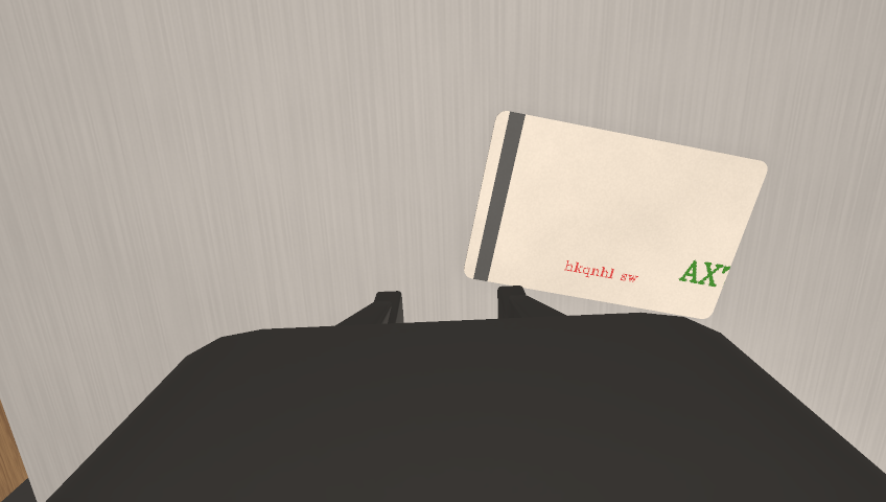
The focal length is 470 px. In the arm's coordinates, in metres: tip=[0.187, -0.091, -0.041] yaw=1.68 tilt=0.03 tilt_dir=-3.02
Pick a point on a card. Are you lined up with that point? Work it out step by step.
Card: at (609, 215)
Spot straight below the gripper: (448, 277)
Offset right in the image ~ 0.051 m
Offset up in the image ~ 0.019 m
Image right, in the arm's axes = (cos(yaw), sin(yaw)) = (cos(1.68), sin(1.68)) = (-0.109, 0.994)
Image up, in the arm's axes = (-sin(yaw), cos(yaw)) = (-0.994, -0.109)
Move = offset right * image right + offset up * image up = 0.051 * (-0.109, 0.994) + 0.019 * (-0.994, -0.109) = (-0.024, 0.049) m
Target = tip + move = (0.187, -0.091) + (-0.024, 0.049) = (0.163, -0.042) m
Distance to move = sqrt((-0.024)**2 + 0.049**2) = 0.055 m
Lined up (within 0.02 m)? 0.055 >= 0.02, so no
